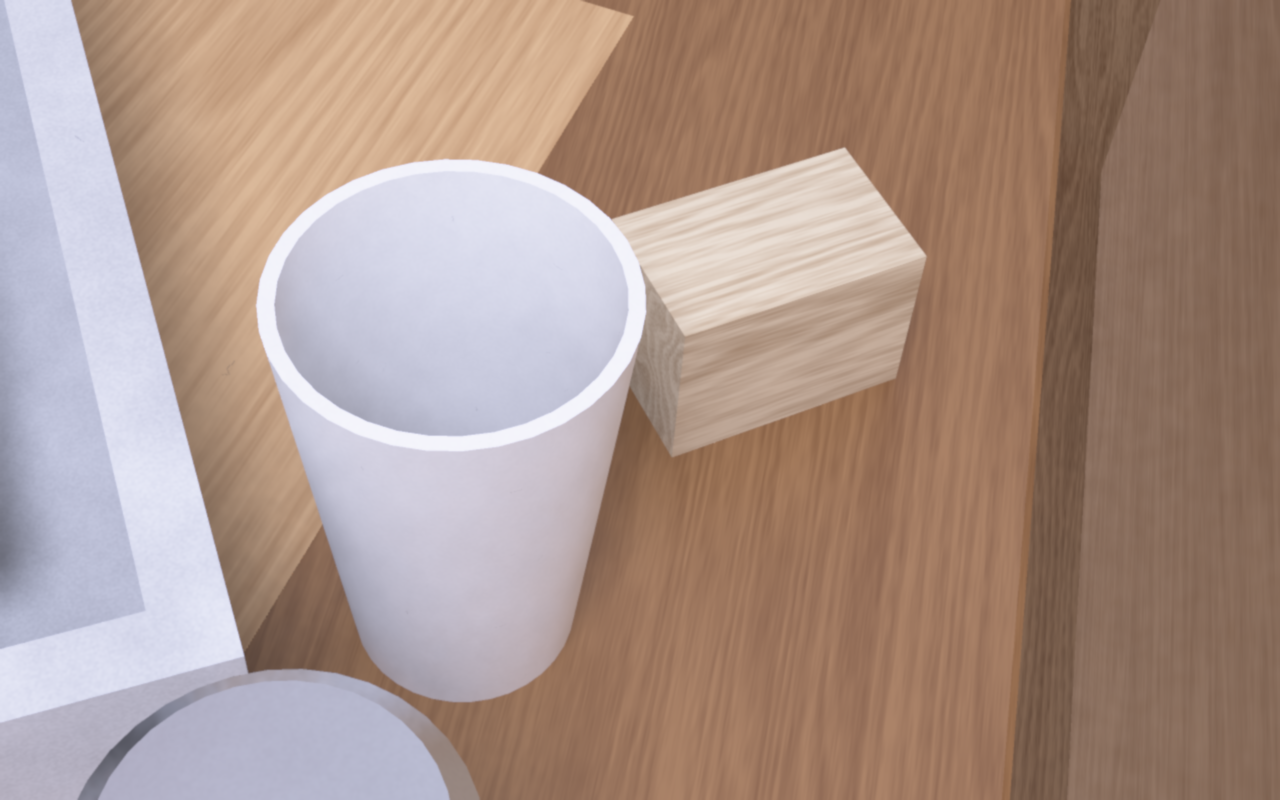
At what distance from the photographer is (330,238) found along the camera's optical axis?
0.344 m

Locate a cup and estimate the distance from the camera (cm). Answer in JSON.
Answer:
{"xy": [455, 352], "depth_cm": 38.1}

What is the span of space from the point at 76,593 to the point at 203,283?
0.307ft

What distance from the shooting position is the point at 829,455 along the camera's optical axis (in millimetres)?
439

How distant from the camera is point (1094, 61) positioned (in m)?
1.899

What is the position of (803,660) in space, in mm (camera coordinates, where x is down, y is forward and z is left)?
(56, 404, -35)

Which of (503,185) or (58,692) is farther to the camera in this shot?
(503,185)

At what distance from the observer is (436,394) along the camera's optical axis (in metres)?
0.389

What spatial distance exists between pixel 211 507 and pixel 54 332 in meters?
0.064

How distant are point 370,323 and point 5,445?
0.112 m

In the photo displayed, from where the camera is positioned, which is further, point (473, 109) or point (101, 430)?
point (473, 109)

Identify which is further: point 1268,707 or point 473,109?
point 1268,707

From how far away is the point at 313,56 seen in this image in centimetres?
51.5

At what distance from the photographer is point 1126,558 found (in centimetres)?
132.7

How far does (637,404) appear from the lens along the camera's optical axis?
44.6cm

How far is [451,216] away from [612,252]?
0.036m

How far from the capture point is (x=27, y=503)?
41.5 centimetres

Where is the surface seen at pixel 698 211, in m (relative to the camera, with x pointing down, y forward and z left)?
(-0.043, 0.425, -0.013)
